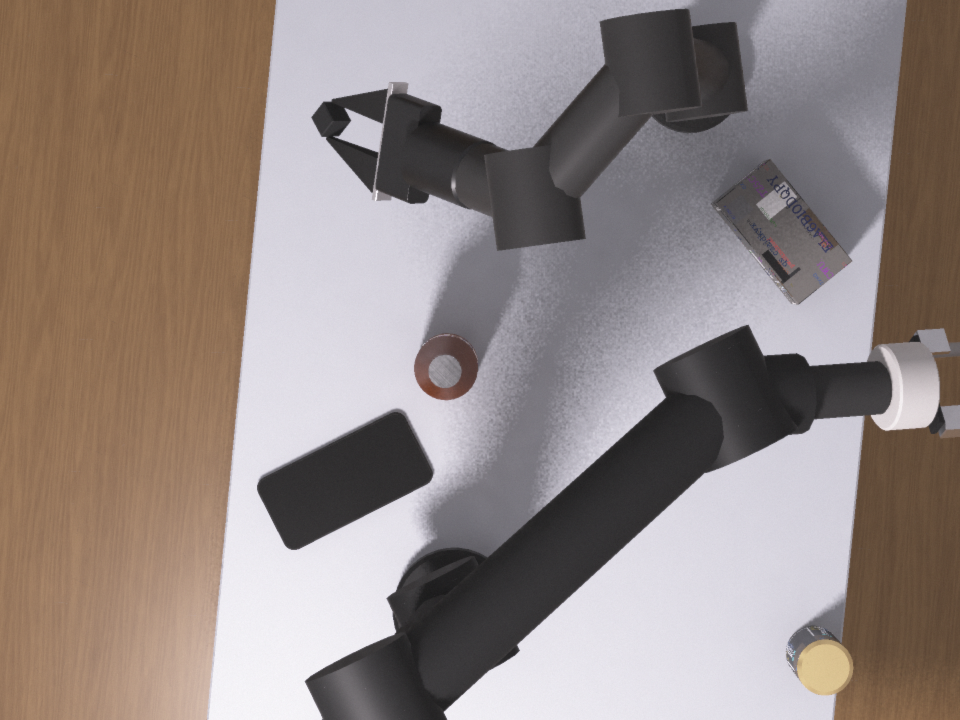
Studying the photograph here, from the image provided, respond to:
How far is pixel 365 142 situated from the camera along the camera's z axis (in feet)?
11.42

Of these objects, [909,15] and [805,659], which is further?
[909,15]

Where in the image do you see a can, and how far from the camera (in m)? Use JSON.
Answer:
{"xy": [819, 660], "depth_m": 3.361}

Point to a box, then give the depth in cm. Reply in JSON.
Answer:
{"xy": [781, 232], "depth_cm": 340.1}

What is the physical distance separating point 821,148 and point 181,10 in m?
0.99

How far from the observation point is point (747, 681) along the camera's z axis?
3.50 m

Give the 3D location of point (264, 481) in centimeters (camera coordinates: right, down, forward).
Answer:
(-21.0, 11.8, 348.2)

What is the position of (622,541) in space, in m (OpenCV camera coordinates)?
(0.119, 0.152, 2.998)

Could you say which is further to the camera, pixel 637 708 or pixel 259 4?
pixel 259 4

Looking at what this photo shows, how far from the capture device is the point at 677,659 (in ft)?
11.47

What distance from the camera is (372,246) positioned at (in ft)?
11.43

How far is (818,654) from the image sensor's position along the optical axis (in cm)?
336.1

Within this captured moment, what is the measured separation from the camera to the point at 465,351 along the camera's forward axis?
333.4 cm

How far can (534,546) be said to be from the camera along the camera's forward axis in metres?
2.96

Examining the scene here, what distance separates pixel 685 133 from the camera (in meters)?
3.48

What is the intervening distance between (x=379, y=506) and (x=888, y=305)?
0.93 metres

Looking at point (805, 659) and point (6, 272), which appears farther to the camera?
point (6, 272)

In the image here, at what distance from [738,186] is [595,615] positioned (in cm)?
44.6

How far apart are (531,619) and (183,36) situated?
1.41 meters
